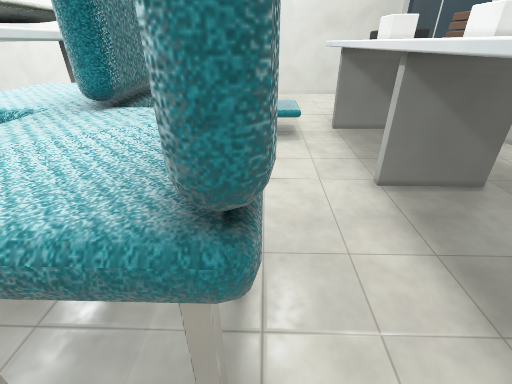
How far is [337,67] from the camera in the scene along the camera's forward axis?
145.31 inches

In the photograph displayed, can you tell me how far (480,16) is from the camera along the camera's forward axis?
1071 mm

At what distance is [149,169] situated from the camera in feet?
0.988

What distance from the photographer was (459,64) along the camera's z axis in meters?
1.114

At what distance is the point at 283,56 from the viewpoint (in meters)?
3.647

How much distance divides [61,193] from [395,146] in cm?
135.7

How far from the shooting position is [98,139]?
0.397m

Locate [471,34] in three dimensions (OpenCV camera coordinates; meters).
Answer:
(0.889, -0.650, 1.117)

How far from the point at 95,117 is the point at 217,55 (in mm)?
485

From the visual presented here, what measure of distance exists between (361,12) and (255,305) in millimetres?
3893

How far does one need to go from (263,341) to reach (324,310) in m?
0.193

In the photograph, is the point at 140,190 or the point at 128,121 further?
the point at 128,121

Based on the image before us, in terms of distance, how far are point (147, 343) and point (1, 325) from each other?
410 millimetres

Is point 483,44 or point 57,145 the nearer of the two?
point 57,145

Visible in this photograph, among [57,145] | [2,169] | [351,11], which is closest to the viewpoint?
[2,169]

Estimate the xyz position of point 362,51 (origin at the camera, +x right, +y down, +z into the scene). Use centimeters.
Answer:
(79.7, -105.1, 202.5)

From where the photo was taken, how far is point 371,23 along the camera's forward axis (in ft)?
11.267

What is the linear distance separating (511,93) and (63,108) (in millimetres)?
1638

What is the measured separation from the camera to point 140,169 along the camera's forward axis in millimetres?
301

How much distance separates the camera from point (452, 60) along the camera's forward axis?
1108 millimetres

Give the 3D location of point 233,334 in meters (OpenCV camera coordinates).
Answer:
(-0.058, 0.364, 0.692)

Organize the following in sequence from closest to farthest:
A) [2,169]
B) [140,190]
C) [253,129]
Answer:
[253,129] < [140,190] < [2,169]
